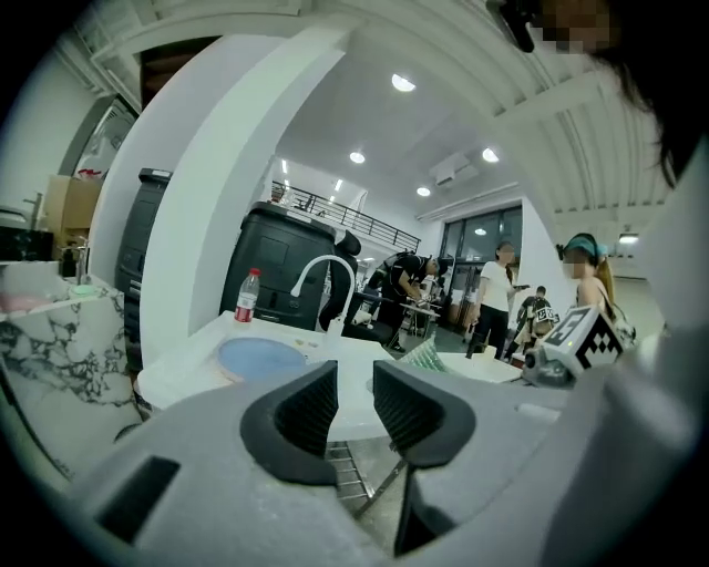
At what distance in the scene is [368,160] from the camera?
16.534ft

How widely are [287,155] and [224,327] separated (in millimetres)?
7113

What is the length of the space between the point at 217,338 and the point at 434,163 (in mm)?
6355

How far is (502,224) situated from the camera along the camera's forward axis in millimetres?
4185

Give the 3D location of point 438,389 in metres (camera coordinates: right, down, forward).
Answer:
(0.037, 0.048, 0.062)

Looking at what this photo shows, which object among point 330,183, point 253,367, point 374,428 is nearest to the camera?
point 374,428

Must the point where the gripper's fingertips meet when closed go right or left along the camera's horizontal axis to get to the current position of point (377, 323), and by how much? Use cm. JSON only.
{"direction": "right", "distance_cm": 18.1}

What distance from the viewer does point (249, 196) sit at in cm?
58.3

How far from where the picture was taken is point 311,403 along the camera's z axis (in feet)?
0.278

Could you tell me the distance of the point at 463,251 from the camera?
556.0 centimetres

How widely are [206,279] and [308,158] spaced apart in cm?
685.5

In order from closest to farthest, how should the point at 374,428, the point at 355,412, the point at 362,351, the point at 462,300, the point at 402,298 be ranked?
the point at 374,428 → the point at 355,412 → the point at 362,351 → the point at 402,298 → the point at 462,300

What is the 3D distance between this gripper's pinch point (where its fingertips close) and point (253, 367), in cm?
44.1

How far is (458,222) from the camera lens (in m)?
5.996

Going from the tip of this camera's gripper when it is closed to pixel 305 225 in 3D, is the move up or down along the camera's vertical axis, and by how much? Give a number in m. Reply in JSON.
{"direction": "up", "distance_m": 0.346}

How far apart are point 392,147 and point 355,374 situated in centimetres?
599.0

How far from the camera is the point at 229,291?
744 mm

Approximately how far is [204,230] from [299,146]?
21.424ft

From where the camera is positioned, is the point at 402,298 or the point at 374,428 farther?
the point at 402,298

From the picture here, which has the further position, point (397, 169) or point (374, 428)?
point (397, 169)

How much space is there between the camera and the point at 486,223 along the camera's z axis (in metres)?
4.751

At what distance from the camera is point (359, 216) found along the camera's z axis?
6.458 m

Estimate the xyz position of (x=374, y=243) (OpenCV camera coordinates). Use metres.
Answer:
(0.802, -1.521, 6.712)

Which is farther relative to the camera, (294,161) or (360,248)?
(294,161)

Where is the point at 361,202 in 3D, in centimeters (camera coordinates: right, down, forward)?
(25.5, -315.4, 637.7)

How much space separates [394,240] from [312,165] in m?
4.473

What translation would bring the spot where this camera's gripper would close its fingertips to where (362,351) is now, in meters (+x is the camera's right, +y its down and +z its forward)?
(0.023, 0.247, 0.559)
